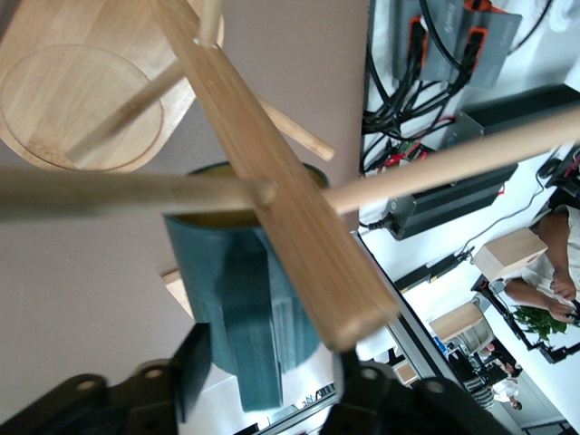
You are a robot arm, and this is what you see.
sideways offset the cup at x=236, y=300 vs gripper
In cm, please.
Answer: 1.1 centimeters left
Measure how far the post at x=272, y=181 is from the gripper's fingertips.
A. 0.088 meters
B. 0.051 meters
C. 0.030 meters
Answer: A.
